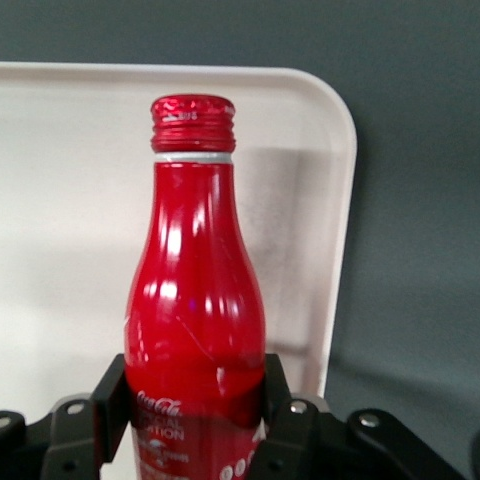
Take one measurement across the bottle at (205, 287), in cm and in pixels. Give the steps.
Real size ≈ 4.0 cm
Edge pixels: (131, 287), (257, 287)
Size in the image = 257 - 131 = 126 px
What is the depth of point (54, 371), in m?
0.214
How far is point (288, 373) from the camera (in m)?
0.187
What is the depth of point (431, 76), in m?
0.172
